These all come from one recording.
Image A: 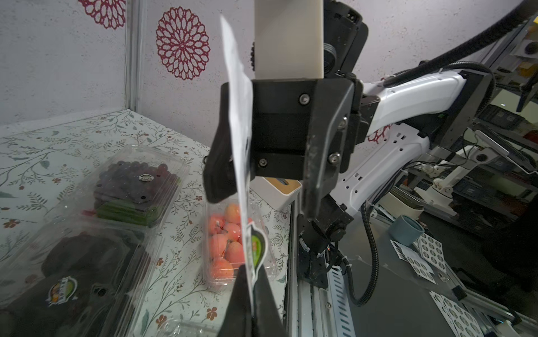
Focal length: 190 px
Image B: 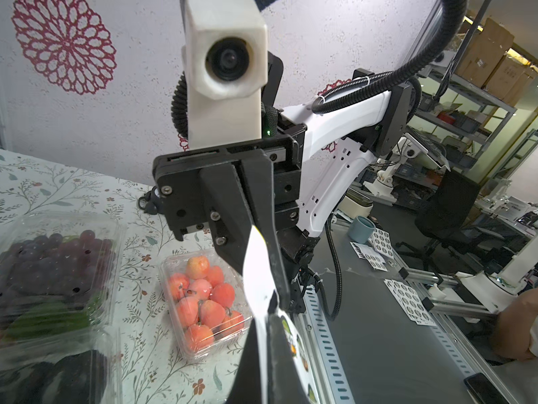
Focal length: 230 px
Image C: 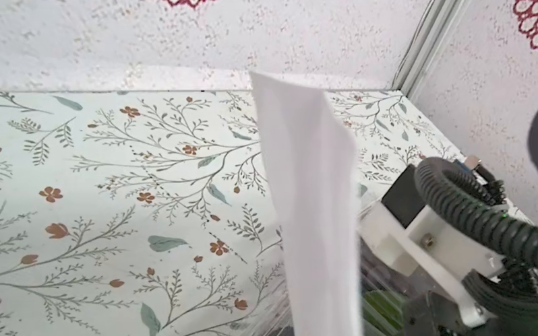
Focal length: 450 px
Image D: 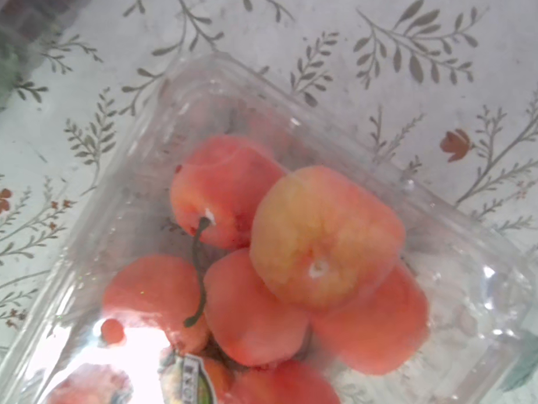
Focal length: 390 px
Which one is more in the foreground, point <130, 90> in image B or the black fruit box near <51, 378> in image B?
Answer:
the black fruit box near <51, 378> in image B
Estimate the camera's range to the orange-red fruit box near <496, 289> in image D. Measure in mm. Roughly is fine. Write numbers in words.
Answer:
one hundred eighty-four millimetres
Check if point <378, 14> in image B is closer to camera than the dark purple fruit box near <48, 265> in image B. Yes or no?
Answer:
no
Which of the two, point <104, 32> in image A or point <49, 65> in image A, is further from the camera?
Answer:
point <104, 32> in image A
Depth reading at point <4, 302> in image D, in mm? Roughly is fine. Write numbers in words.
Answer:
one hundred eighty-four millimetres
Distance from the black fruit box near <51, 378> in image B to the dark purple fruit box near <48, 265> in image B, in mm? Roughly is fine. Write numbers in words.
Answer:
one hundred thirty-nine millimetres
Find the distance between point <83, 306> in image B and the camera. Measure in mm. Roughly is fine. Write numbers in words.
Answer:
two hundred eighty-five millimetres
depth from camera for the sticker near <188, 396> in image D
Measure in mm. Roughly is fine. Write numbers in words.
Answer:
one hundred thirty-three millimetres
